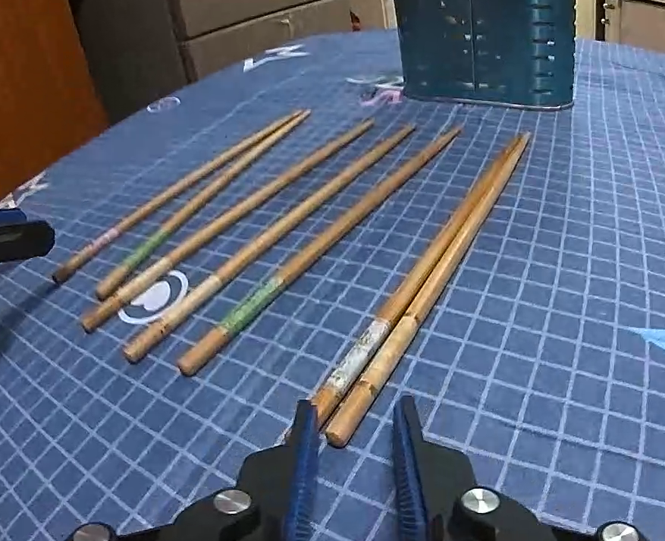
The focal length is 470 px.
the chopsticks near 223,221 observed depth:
23.9 centimetres
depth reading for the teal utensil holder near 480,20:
29.9 centimetres
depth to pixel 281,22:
93.6 centimetres
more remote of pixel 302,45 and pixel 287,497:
pixel 302,45
